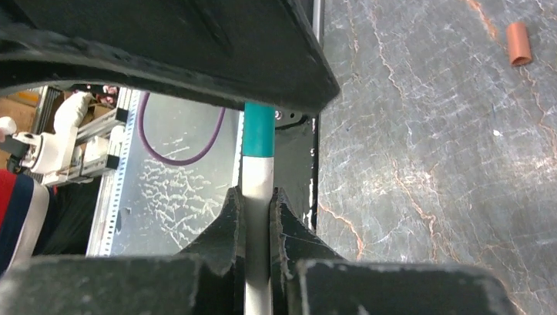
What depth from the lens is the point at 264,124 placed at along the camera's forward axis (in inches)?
4.93

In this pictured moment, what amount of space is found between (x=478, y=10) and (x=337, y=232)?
0.756 feet

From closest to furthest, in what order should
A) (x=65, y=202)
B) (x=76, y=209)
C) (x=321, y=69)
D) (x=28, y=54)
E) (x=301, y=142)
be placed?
(x=28, y=54), (x=321, y=69), (x=301, y=142), (x=76, y=209), (x=65, y=202)

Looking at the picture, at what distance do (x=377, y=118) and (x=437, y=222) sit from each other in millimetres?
110

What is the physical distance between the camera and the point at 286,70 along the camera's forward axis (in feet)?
0.301

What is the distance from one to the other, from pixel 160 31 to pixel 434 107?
0.270m

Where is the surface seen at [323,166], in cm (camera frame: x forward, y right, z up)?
(35.2, 4.7, -1.0)

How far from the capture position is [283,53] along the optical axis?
91 mm

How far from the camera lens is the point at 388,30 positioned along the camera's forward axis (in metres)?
0.341

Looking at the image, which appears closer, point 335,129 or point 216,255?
point 216,255

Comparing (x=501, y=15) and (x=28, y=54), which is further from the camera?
(x=501, y=15)

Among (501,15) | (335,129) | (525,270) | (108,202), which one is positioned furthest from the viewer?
(108,202)

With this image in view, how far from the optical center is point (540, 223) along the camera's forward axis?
0.227m

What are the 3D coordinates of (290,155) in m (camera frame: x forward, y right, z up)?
(0.385, 0.013, 0.002)

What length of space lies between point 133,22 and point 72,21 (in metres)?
0.012

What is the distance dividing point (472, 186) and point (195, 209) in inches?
13.78

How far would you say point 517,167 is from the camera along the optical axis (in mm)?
243

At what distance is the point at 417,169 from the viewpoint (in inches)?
11.35

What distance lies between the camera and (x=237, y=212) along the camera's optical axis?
11.0cm

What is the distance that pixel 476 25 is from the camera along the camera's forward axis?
285 mm

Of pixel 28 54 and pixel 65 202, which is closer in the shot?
pixel 28 54

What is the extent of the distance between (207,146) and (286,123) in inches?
4.91

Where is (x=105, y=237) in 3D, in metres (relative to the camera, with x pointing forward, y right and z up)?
(0.654, -0.350, -0.162)
